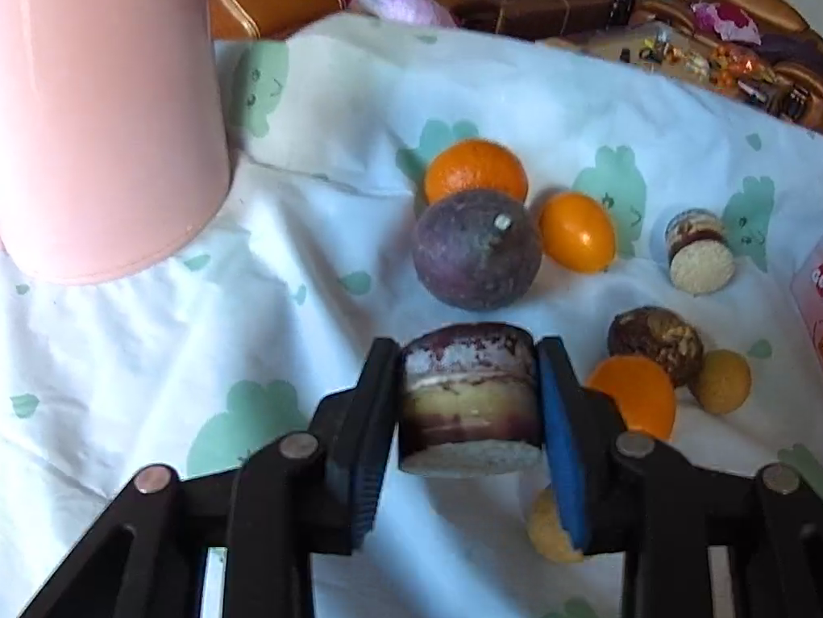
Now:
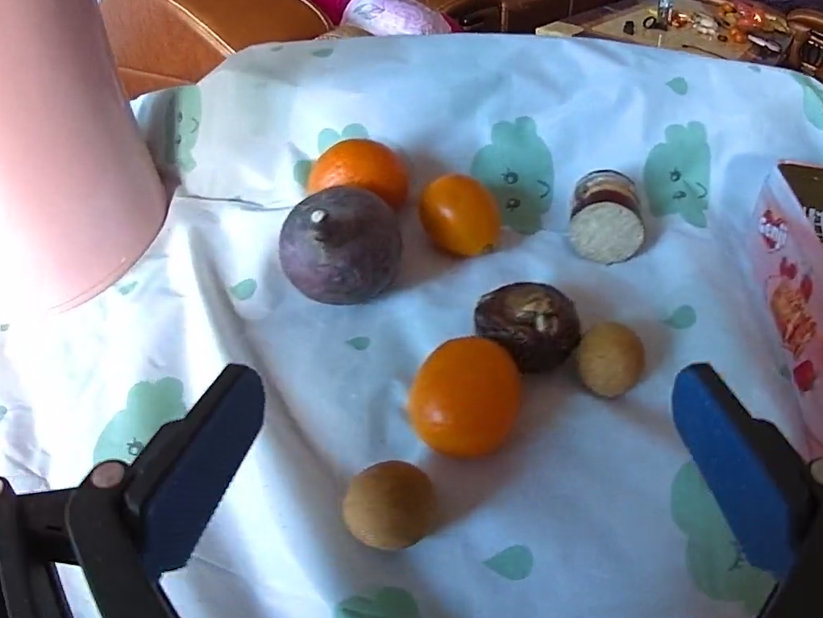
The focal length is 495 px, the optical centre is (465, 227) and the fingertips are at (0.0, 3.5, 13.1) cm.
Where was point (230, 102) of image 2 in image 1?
[325, 72]
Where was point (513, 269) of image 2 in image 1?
[623, 290]
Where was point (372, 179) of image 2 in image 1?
[507, 186]
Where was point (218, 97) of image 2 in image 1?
[310, 63]
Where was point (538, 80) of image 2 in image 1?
[641, 113]
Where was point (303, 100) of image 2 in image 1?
[411, 85]
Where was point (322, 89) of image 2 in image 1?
[433, 78]
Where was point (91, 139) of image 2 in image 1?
[179, 79]
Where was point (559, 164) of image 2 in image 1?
[651, 197]
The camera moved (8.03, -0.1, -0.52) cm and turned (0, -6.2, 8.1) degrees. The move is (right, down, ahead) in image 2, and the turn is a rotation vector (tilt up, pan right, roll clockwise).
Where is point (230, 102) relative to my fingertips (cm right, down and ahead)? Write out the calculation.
In image 1: (325, 72)
Lens distortion: too large to triangulate
Estimated depth ≈ 26.5 cm
Right of the camera ≈ -14.1 cm
Down from the camera ≈ -7.5 cm
From the fingertips = (right, down, depth) - fingertips = (-14.1, -7.5, 26.5) - (0.0, 3.5, 13.1) = (-14.1, -11.0, 13.4) cm
Between the fingers? no
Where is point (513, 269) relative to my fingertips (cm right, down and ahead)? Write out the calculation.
In image 1: (623, 290)
Lens distortion: small
Corrected for the turn = (623, 290) rotated by (0, 6.2, -8.1) degrees = (692, 265)
Shift in x = 692 - 513 = 179 px
Pixels from centre = 692 - 465 = 227 px
Depth = (focal length * move right - pixels from centre * move ahead) / shift = (495 * 8.03 - 227 * (-0.52)) / 179 = (3974.85 - (-118.04)) / 179 = 4092.89 / 179 = 22.9 cm
Right of the camera = (x - centre x) * depth / focal length = (513 - 465) * 22.9 / 495 = 2.2 cm
Down from the camera = (y - centre y) * depth / focal length = (269 - 227) * 22.9 / 495 = 1.9 cm
From the fingertips = (right, down, depth) - fingertips = (2.2, 1.9, 22.9) - (0.0, 3.5, 13.1) = (2.2, -1.6, 9.8) cm
Between the fingers? no
